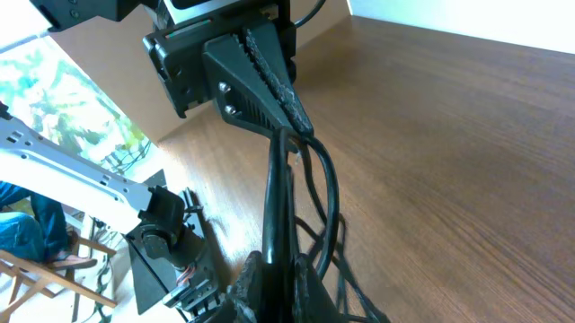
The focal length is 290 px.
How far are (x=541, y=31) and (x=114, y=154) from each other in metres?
2.838

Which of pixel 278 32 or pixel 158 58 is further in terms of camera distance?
pixel 278 32

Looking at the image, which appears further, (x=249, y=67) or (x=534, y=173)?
(x=534, y=173)

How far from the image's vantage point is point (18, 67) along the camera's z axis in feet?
6.583

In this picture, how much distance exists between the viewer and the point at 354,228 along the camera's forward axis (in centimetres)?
46.7

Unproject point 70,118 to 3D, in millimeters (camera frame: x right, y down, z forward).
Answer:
(-1701, -334, 2294)

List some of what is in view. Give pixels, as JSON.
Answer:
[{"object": "cables", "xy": [274, 180]}]

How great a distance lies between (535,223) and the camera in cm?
36.9

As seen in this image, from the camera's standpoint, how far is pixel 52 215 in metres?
1.697

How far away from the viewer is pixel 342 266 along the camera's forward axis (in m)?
0.431

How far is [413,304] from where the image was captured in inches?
14.26

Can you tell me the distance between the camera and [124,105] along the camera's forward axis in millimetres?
861

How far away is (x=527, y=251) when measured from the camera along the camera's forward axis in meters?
0.352

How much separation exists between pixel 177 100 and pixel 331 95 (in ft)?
1.943

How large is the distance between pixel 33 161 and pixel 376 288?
0.456 m

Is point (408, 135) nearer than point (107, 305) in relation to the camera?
Yes

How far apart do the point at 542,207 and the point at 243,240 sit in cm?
45.3

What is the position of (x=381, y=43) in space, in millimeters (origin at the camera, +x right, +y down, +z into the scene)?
(275, -335, 827)
